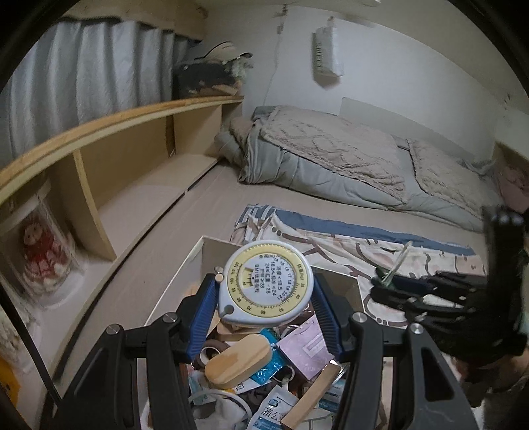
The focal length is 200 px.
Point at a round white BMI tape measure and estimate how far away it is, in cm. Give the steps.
Pixel: (266, 282)
Opposite edges: (219, 288), (314, 279)
Apparent span = √((314 − 219)² + (288 − 279)²) = 95 px
Real span ≈ 5.3 cm
Distance from the camera = focal length × real span ÷ apparent span = 200 × 5.3 ÷ 95 = 11.2 cm
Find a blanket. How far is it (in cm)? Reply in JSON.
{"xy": [334, 244], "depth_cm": 50.1}
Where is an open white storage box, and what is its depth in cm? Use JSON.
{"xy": [180, 278], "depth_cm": 25.0}
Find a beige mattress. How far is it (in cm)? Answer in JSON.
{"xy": [185, 238], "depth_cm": 48.1}
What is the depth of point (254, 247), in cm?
12.0
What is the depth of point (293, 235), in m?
0.49
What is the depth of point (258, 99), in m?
1.00
